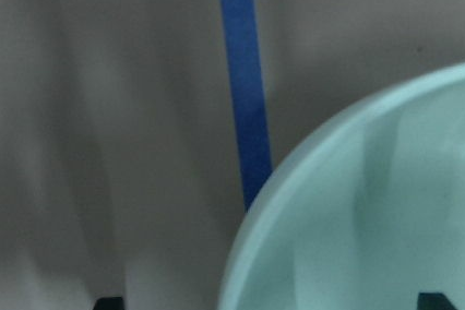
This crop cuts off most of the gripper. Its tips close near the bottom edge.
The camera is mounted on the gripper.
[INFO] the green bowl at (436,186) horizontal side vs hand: right
